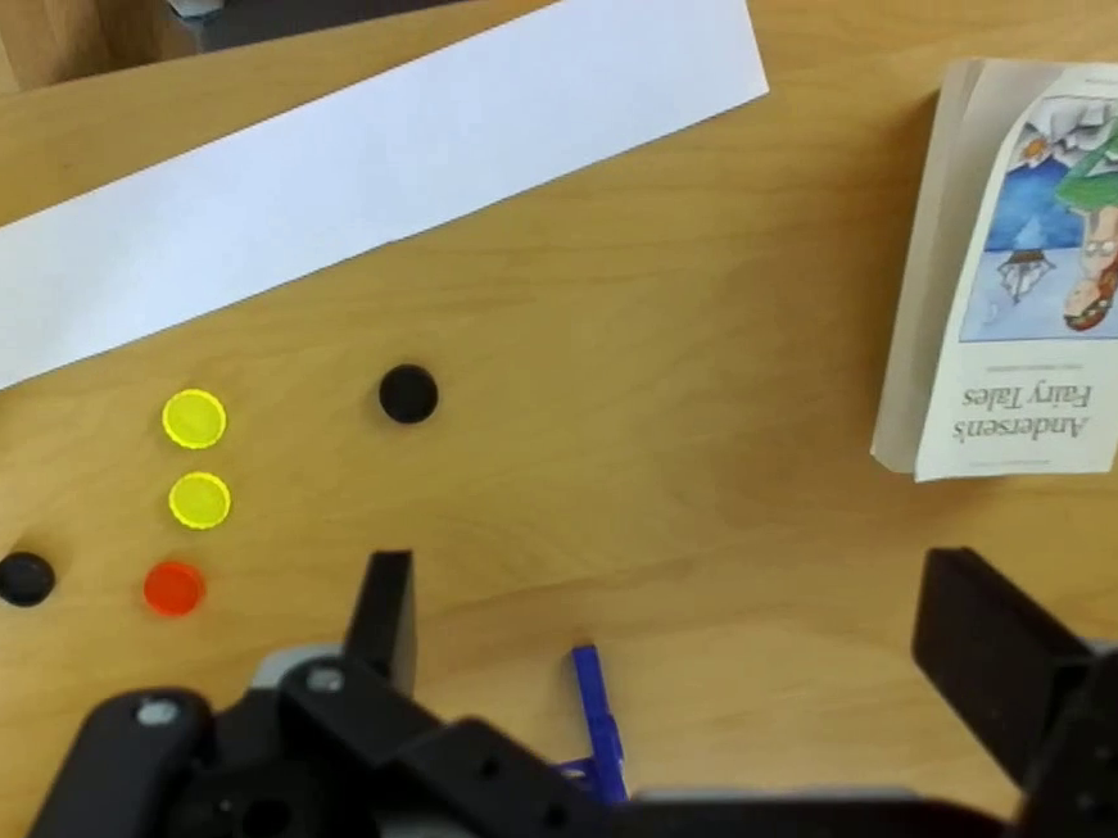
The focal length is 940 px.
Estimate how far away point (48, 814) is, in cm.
9.2
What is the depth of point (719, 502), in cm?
55.1
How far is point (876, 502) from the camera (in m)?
0.559
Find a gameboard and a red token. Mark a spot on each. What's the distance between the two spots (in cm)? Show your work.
Gameboard: pixel (602, 732), depth ≈ 54.4 cm
Red token: pixel (175, 588), depth ≈ 54.4 cm
Difference across the image ≈ 26.0 cm
Depth difference = 54.4 - 54.4 = 0.0 cm
Total distance = sqrt(difference across the image^2 + depth difference^2) = sqrt(26.0^2 + 0.0^2) = 26.0 cm
